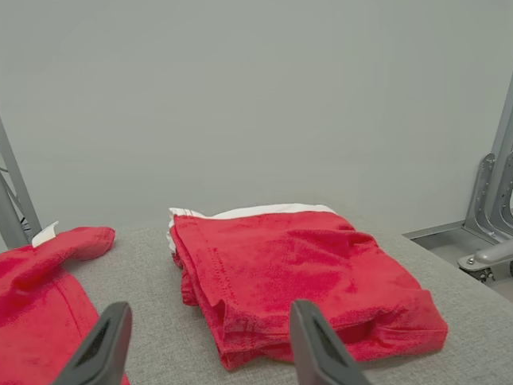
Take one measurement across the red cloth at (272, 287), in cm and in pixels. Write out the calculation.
Physical span ≈ 14.5 cm
Edge pixels: (182, 293), (414, 278)
Span in the image = sqrt((414 - 182)^2 + (293 - 278)^2) = 232 px
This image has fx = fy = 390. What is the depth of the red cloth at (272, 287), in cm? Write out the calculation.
Distance = focal length * physical span / span in the image = 390 * 14.5 / 232 = 24.4 cm
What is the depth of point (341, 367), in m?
0.080
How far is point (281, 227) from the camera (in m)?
0.284
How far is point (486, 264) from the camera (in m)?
0.786
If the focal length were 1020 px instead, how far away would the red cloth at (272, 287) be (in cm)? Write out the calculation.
Distance = focal length * physical span / span in the image = 1020 * 14.5 / 232 = 63.8 cm
